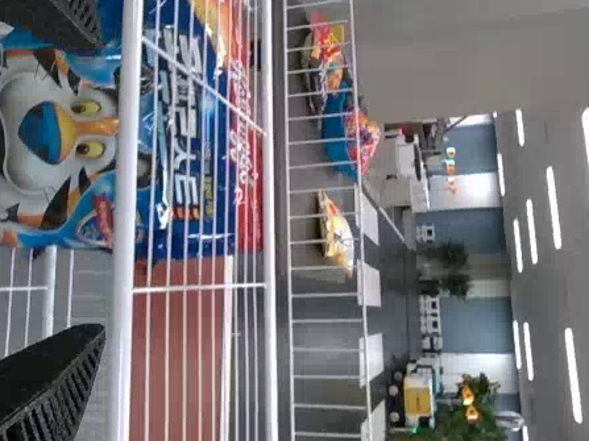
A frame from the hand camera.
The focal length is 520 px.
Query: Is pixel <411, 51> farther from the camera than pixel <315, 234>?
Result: yep
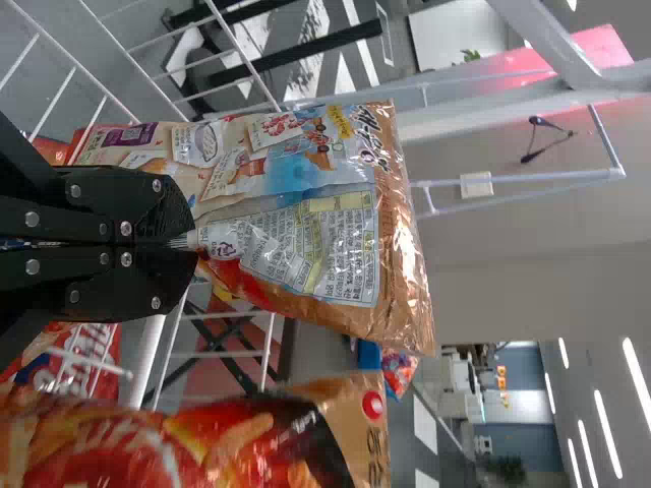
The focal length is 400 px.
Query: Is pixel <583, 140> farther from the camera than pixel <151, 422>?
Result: yep
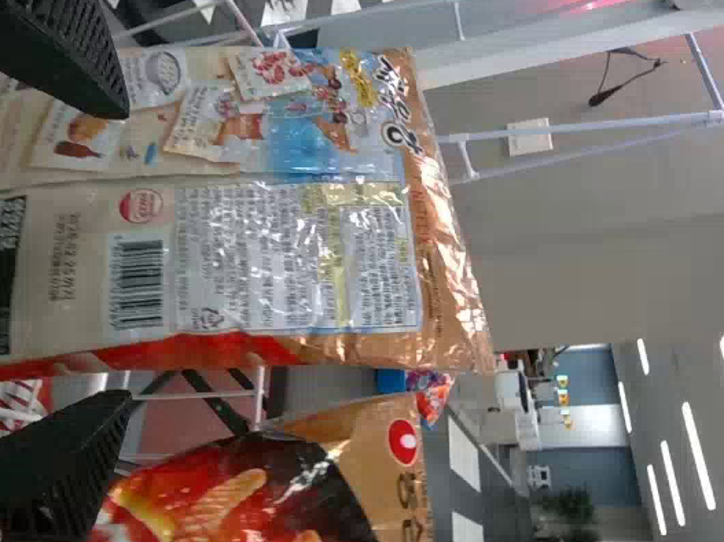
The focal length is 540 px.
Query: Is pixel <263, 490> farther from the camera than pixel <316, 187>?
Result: nope
